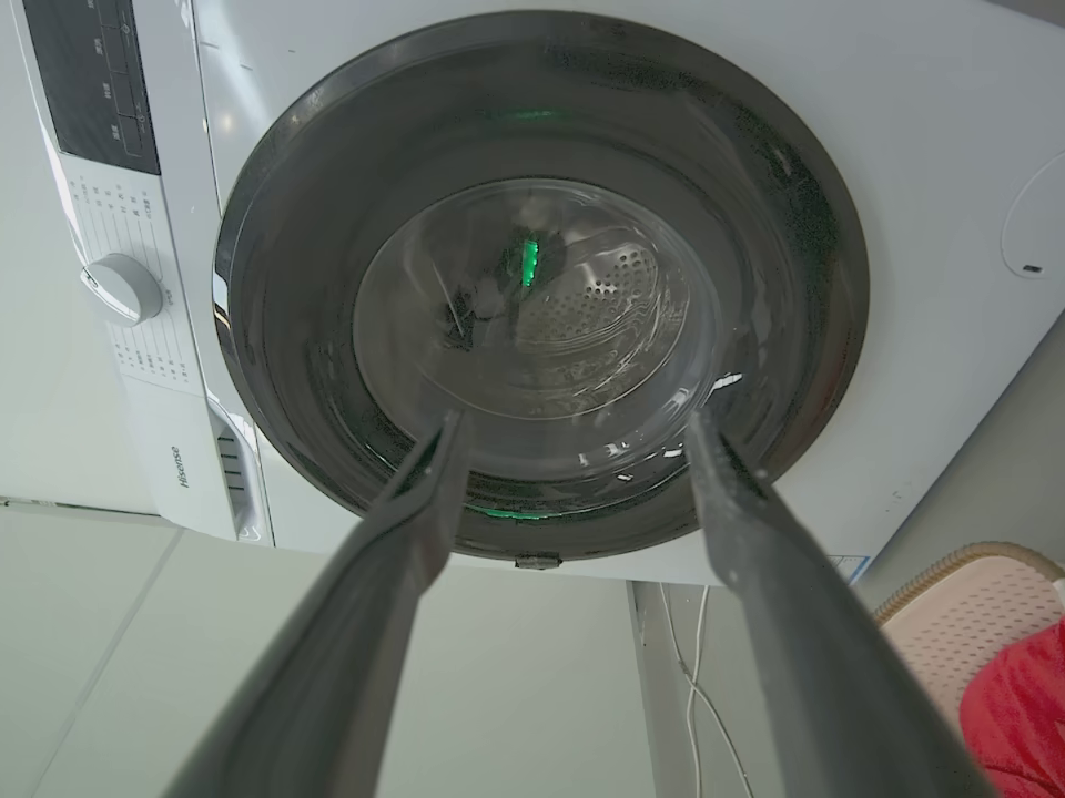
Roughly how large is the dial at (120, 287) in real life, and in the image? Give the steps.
Real size ≈ 5.6 cm
Edge pixels: (105, 256), (139, 323)
Size in the image = √((139 − 105)² + (323 − 256)²) = 75 px
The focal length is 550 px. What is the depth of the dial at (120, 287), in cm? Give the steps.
Depth = focal length × real size ÷ size in the image = 550 × 5.6 ÷ 75 = 41.1 cm
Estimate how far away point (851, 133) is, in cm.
38.0
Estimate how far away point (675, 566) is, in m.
0.646
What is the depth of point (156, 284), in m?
0.428
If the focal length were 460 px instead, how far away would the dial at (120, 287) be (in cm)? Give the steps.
Depth = focal length × real size ÷ size in the image = 460 × 5.6 ÷ 75 = 34.3 cm
